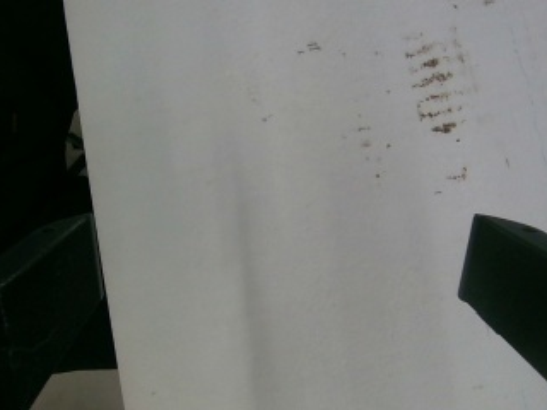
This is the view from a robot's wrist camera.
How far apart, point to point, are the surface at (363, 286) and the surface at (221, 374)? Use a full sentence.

The Euclidean distance from the surface at (363, 286) to the surface at (221, 374) measures 0.105 m.

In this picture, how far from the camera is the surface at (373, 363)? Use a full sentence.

Judging by eye, the surface at (373, 363) is 0.239 m from the camera.

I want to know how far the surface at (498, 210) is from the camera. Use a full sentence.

In camera coordinates, the surface at (498, 210) has a depth of 0.253 m.

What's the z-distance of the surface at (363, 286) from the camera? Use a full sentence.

The z-distance from the camera to the surface at (363, 286) is 0.242 m.

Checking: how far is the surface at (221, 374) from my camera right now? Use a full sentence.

Measured from the camera, the surface at (221, 374) is 0.230 m away.

